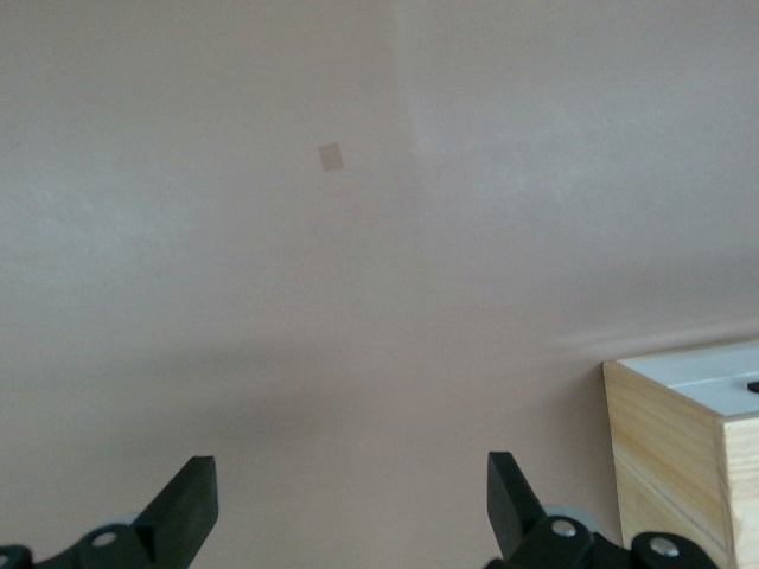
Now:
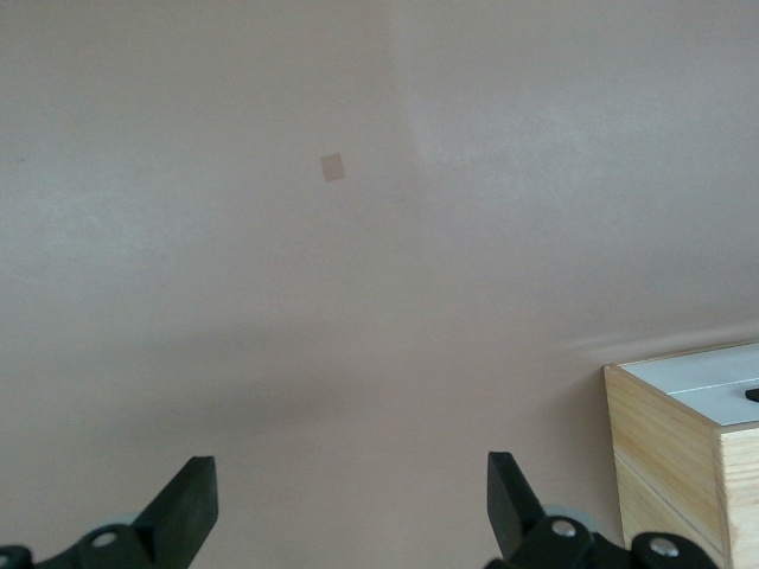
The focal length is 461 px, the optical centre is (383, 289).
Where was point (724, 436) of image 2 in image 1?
[727, 426]
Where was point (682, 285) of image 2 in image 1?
[682, 280]
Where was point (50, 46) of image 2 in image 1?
[47, 31]
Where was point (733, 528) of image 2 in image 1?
[736, 521]
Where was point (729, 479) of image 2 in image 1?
[733, 470]
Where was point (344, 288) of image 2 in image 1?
[340, 279]
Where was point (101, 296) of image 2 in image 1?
[93, 285]
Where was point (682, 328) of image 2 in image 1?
[682, 325]
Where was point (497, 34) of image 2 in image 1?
[497, 27]
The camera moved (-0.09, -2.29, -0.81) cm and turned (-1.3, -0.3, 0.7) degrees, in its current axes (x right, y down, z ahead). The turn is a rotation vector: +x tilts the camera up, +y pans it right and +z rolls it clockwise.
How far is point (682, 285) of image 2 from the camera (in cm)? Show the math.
Match in image 1: (682, 280)
Lens distortion: small
Corrected for the turn = (682, 280) rotated by (1.3, 0.3, -0.7) degrees = (685, 266)
Shift in y = 266 - 285 = -19 px
Pixels from centre = 266 - 289 = -23 px
Depth = (focal length × move down - pixels from centre × move ahead) / shift = (461 × (-2.29) - (-23) × (-0.81)) / (-19) = (-1055.69 - 18.63) / (-19) = -1074.32 / (-19) = 56.5 cm
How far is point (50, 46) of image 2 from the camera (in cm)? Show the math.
Match in image 1: (47, 31)
Lens distortion: small
Corrected for the turn = (47, 31) rotated by (1.3, 0.3, -0.7) degrees = (43, 22)
Shift in y = 22 - 46 = -24 px
Pixels from centre = 22 - 289 = -267 px
Depth = (focal length × move down - pixels from centre × move ahead) / shift = (461 × (-2.29) - (-267) × (-0.81)) / (-24) = (-1055.69 - 216.27) / (-24) = -1271.96 / (-24) = 53.0 cm
